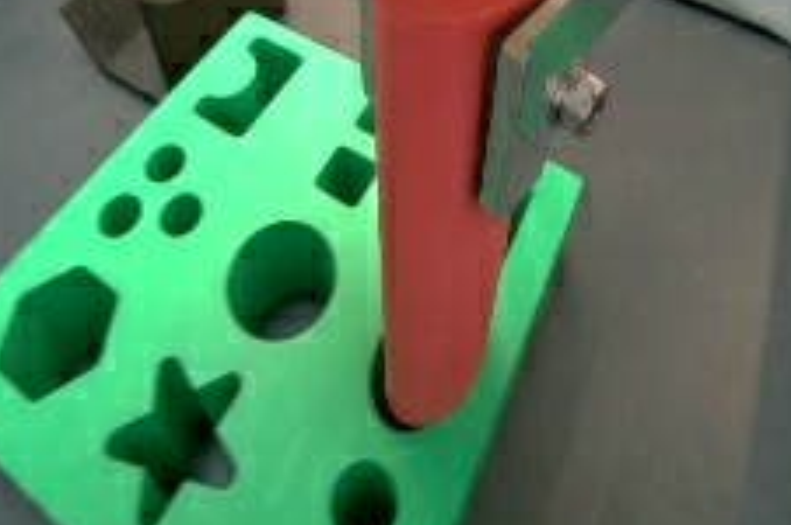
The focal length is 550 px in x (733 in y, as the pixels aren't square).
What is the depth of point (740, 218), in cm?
34.6
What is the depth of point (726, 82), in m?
0.407
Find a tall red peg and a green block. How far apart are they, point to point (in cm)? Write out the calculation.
Tall red peg: at (442, 134), depth ≈ 12.8 cm
Green block: at (236, 344), depth ≈ 24.6 cm
Offset in the image plane ≈ 10.2 cm
Depth offset = 24.6 − 12.8 = 11.8 cm
Total distance = √(offset in the image plane² + depth offset²) = √(10.2² + 11.8²) = 15.6 cm
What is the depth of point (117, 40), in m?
0.408
